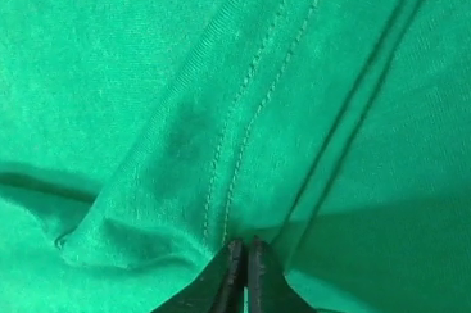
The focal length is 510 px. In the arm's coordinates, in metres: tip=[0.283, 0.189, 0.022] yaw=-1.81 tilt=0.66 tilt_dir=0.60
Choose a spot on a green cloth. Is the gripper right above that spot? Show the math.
Green cloth: pixel (401, 84)
Spot straight below the gripper: (257, 244)
Error right in the picture ≈ 0.036 m
Error up in the picture ≈ 0.053 m
Picture right, in the arm's axes = (cos(yaw), sin(yaw)) = (cos(-1.81), sin(-1.81)) = (-0.237, -0.972)
Picture up, in the arm's axes = (-sin(yaw), cos(yaw)) = (0.972, -0.237)
Move = error right × picture right + error up × picture up = 0.036 × (-0.237, -0.972) + 0.053 × (0.972, -0.237) = (0.043, -0.048) m
Target = tip + move = (0.283, 0.189) + (0.043, -0.048) = (0.326, 0.141) m
Length of the move = √(0.043² + (-0.048)²) = 0.064 m
Lined up (within 0.02 m)? 0.064 ≥ 0.02, so no
